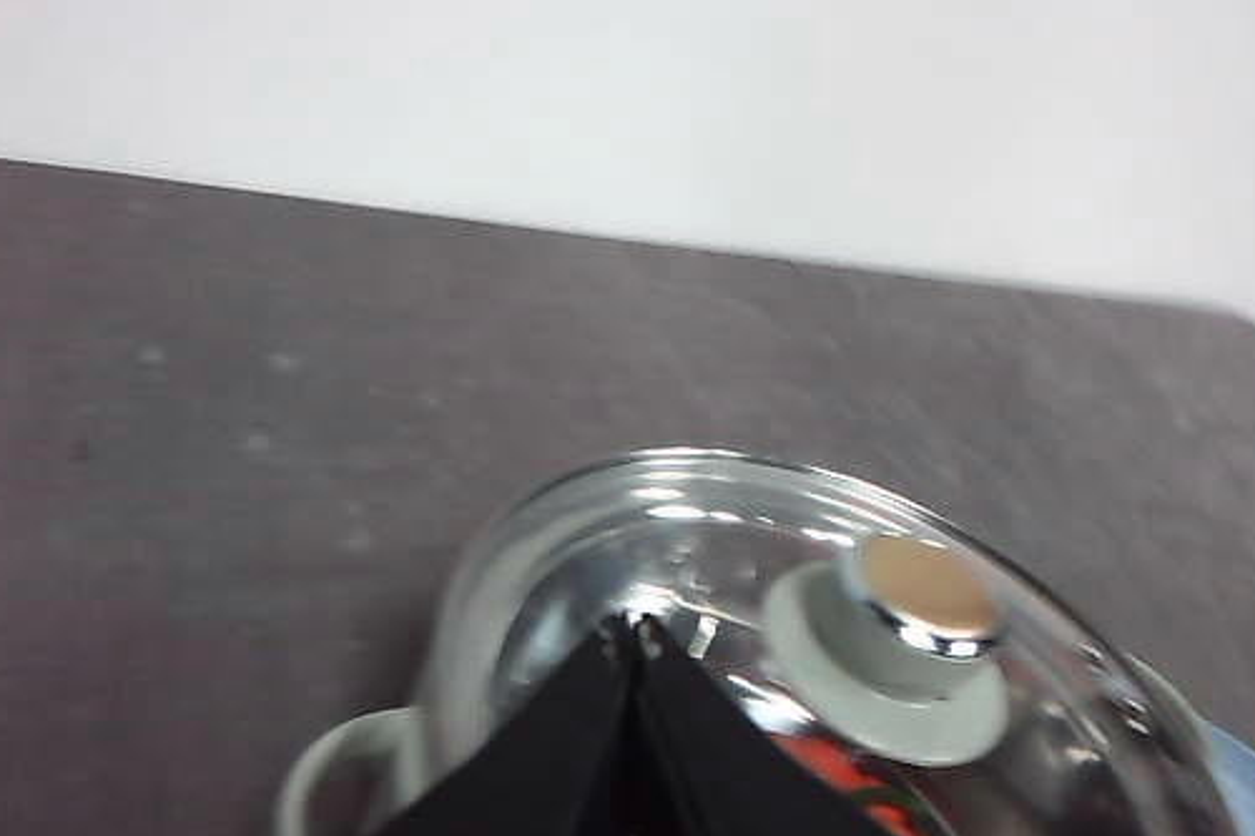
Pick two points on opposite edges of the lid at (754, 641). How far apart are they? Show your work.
Physical size ≈ 24.2 cm
Opposite edges: (447, 589), (1184, 714)
Apparent size = sqrt((1184 - 447)^2 + (714 - 589)^2) = 748 px
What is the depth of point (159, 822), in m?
0.389
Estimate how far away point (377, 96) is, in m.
0.739
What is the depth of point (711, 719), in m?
0.102
